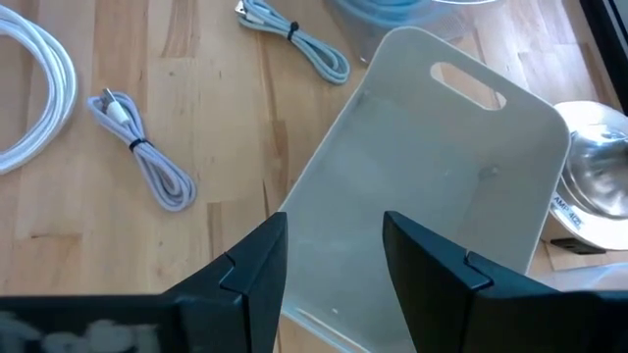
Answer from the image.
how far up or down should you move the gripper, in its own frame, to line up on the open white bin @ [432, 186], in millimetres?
48 down
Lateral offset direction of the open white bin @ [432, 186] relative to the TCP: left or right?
right
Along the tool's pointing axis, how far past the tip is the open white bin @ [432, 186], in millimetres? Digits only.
151
